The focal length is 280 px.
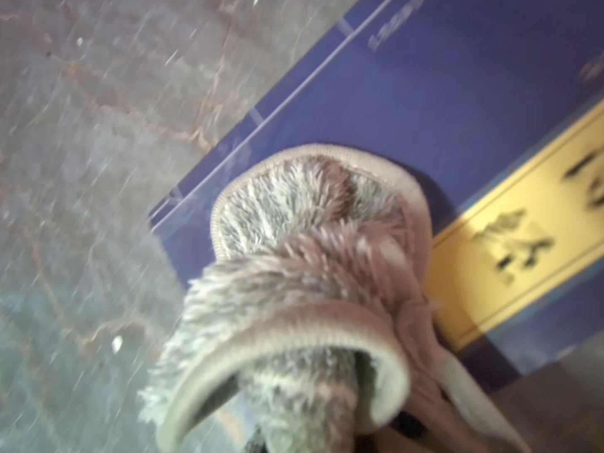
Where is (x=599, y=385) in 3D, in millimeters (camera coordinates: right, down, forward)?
(92, 46, 80)

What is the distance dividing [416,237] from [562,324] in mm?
50

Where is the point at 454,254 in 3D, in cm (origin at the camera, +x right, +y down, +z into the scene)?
(5.1, 0.9, 9.1)

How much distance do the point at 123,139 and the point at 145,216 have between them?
51 mm

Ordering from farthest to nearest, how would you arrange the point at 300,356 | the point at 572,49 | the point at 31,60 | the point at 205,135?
1. the point at 31,60
2. the point at 205,135
3. the point at 572,49
4. the point at 300,356

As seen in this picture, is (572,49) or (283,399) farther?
(572,49)

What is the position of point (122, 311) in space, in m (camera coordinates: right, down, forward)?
(-0.096, 0.043, 0.158)

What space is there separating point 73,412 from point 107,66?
195 millimetres

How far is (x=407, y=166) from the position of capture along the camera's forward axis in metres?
0.099

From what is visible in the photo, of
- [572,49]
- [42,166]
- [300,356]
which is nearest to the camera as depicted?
[300,356]

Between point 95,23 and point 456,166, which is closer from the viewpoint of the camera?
point 456,166

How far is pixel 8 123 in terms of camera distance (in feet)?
0.749

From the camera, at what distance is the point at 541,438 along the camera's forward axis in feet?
0.273

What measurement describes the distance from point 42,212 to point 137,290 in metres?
0.100

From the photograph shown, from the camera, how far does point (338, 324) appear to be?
6.1cm

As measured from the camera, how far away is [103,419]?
15.2 cm

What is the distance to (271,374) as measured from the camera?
63mm

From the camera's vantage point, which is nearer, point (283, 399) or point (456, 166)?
point (283, 399)

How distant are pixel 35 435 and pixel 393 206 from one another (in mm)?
228

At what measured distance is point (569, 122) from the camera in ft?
0.268

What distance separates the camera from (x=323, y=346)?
63 millimetres

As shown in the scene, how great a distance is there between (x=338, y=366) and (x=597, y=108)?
0.104m

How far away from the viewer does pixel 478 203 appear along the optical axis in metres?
0.089
